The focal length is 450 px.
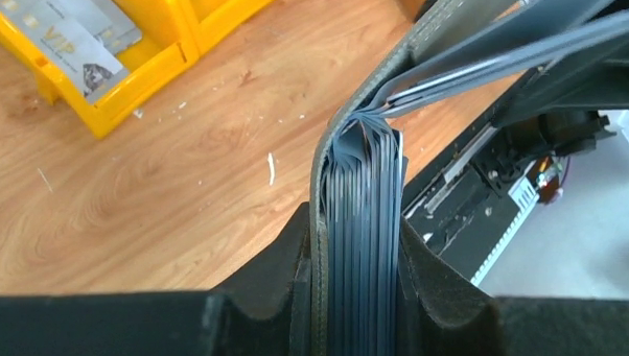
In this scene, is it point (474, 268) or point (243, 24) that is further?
point (474, 268)

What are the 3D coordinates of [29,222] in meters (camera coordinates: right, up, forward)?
(-0.225, -0.035, 0.382)

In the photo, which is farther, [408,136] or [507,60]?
[408,136]

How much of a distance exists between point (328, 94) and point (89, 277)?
0.981 ft

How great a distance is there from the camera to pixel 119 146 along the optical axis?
0.420 metres

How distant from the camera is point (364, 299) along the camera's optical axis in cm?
11.4

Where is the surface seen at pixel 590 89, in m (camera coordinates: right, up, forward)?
(0.101, 0.032, 0.153)

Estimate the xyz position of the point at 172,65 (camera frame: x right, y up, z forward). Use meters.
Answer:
(-0.126, 0.102, 0.416)

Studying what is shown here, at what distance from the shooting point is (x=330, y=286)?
4.48 inches

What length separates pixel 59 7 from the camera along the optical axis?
1.339ft

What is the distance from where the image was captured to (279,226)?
46.4 cm

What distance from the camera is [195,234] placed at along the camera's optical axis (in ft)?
1.413

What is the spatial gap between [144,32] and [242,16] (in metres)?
0.096

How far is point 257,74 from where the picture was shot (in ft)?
1.612

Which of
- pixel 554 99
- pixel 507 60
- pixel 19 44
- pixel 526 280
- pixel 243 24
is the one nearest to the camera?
pixel 507 60

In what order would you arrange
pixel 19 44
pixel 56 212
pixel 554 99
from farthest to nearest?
pixel 56 212
pixel 19 44
pixel 554 99

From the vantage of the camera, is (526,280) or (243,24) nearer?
(243,24)

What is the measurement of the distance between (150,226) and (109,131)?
0.293 ft

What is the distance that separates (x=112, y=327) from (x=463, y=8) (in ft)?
0.372

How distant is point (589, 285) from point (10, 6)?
77.1 cm

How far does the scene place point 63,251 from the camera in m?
0.387

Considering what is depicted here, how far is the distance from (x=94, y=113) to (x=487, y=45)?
1.129 feet

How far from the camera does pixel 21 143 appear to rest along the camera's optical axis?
39.1 centimetres
